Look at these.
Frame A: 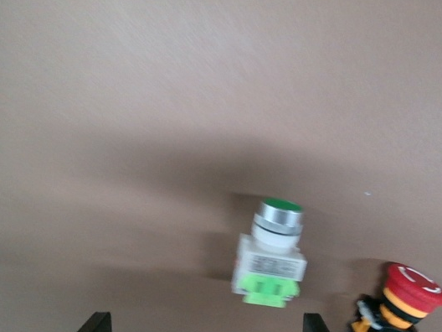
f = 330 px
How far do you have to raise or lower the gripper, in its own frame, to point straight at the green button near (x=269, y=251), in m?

up 0.025 metres

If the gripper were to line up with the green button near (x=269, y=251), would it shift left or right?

right

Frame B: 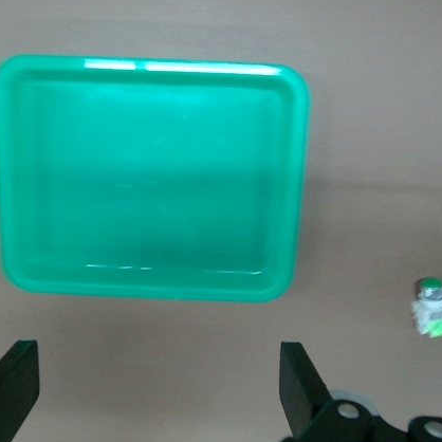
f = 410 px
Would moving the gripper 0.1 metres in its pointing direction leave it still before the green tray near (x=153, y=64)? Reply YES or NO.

YES

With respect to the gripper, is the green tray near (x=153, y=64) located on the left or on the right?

left

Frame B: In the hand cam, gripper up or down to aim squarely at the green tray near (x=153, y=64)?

up

